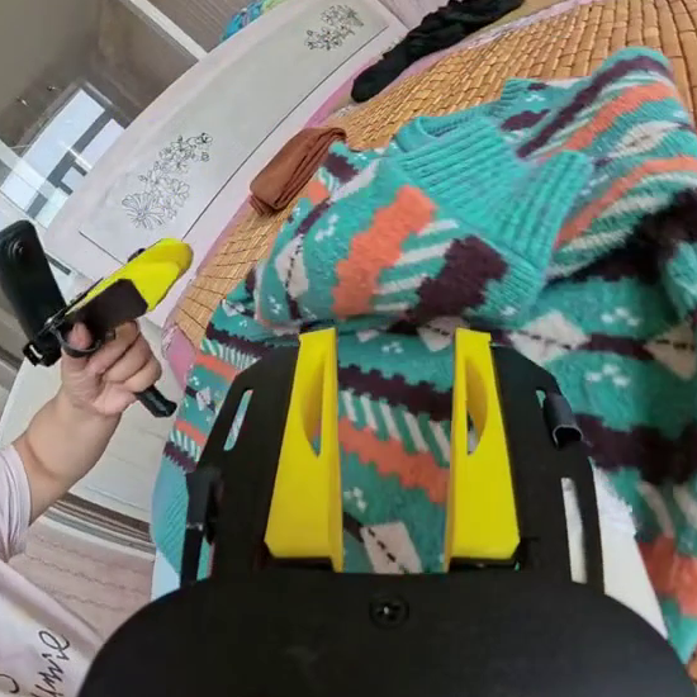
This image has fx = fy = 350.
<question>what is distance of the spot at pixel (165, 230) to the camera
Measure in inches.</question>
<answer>44.7 inches</answer>
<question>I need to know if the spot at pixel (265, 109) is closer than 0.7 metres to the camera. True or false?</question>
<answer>false</answer>
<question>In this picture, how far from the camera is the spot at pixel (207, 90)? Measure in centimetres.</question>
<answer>109.4 centimetres</answer>
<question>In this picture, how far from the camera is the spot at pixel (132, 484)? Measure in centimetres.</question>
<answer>135.0 centimetres</answer>
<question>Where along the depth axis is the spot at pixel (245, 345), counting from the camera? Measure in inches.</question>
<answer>16.4 inches</answer>
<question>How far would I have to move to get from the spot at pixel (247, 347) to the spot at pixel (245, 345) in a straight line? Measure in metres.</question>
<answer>0.010 metres</answer>
